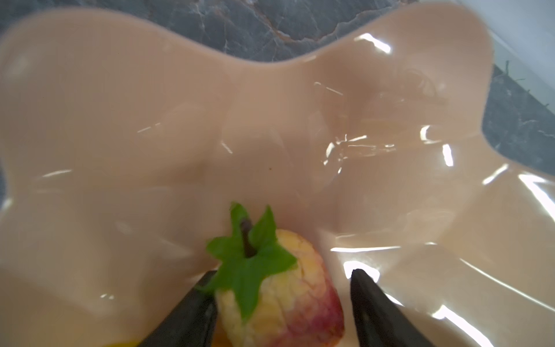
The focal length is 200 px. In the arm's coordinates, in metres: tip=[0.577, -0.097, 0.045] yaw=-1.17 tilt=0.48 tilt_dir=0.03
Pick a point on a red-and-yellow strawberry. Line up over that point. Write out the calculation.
Red-and-yellow strawberry: pixel (270, 284)
Where the gripper would land: (278, 284)
Gap right in the image: about -0.008 m
Gap up in the image: about 0.017 m
Image right, in the arm's axes = (cos(yaw), sin(yaw)) = (cos(-1.17), sin(-1.17)) = (0.390, -0.921)
Image up, in the arm's axes = (-sin(yaw), cos(yaw)) = (0.921, 0.390)
Move = gap right * image right + gap up * image up = -0.008 * (0.390, -0.921) + 0.017 * (0.921, 0.390) = (0.013, 0.014) m
Goal = tip + move = (0.577, -0.097) + (0.013, 0.014) = (0.590, -0.083) m
Distance to move = sqrt(0.013^2 + 0.014^2) = 0.019 m
Lined up to begin with (within 0.02 m)? 0.019 < 0.02, so yes
